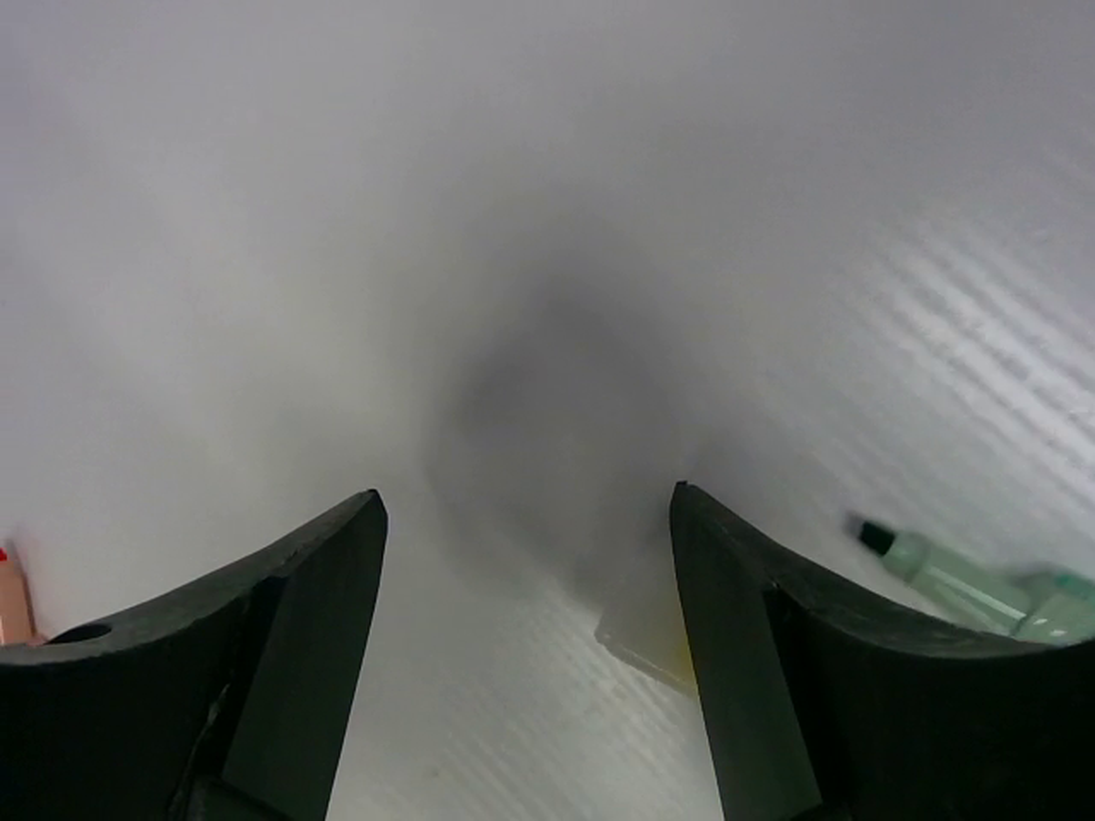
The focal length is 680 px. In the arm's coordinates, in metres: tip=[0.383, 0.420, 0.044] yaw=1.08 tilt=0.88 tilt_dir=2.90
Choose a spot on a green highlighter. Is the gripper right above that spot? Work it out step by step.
Green highlighter: pixel (1047, 608)
Going straight down, the gripper lands at: (538, 497)
Offset right in the image ≈ 0.100 m
Offset up in the image ≈ -0.017 m
Image right, in the arm's axes = (cos(yaw), sin(yaw)) = (cos(1.08), sin(1.08)) = (0.471, 0.882)
Image up, in the arm's axes = (-sin(yaw), cos(yaw)) = (-0.882, 0.471)
Move = offset right × image right + offset up × image up = 0.100 × (0.471, 0.882) + (-0.017) × (-0.882, 0.471) = (0.062, 0.080) m
Target = tip + move = (0.383, 0.420) + (0.062, 0.080) = (0.445, 0.500) m
Length of the move = √(0.062² + 0.080²) = 0.101 m
Lined up (within 0.02 m)? 0.101 ≥ 0.02, so no
